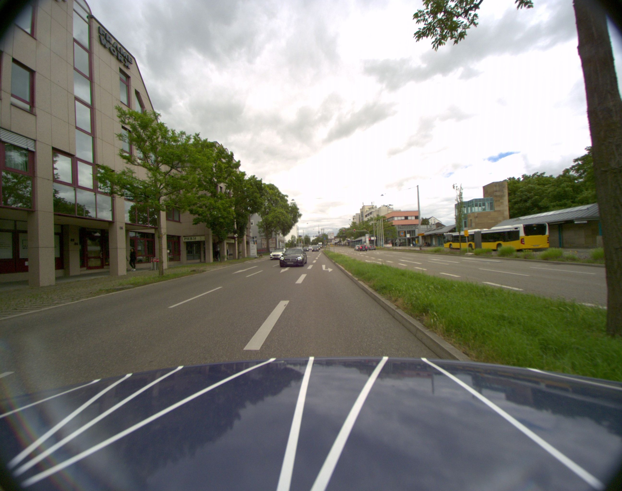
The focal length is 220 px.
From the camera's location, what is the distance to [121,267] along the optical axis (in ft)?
45.8

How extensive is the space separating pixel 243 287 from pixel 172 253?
62.4 feet

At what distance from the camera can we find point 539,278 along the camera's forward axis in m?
9.48

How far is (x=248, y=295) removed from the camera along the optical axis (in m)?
7.81

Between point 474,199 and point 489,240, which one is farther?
point 474,199

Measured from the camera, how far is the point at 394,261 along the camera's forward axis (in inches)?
770

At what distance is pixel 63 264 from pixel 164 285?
9.41 meters

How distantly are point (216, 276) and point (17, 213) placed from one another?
8710 mm

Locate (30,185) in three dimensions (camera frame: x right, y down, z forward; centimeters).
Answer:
(-1275, -282, 990)

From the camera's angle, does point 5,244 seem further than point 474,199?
No

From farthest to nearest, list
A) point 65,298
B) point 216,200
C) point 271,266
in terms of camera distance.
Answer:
point 216,200
point 271,266
point 65,298

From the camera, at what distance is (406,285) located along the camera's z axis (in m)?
6.86

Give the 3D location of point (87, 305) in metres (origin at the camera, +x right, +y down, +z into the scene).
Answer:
(-7.12, 1.84, 6.94)

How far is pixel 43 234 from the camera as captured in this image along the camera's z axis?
33.3 ft

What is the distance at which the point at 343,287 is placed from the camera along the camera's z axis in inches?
342

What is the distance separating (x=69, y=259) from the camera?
1392 cm

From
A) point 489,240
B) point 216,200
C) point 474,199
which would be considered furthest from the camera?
point 474,199

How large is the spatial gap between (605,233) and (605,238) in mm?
57

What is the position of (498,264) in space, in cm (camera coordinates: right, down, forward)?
(1327, 116, 1553)

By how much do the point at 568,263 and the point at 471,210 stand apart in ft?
105

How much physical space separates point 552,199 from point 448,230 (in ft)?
67.9

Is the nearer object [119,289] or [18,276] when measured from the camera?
[119,289]

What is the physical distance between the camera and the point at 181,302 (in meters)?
7.16
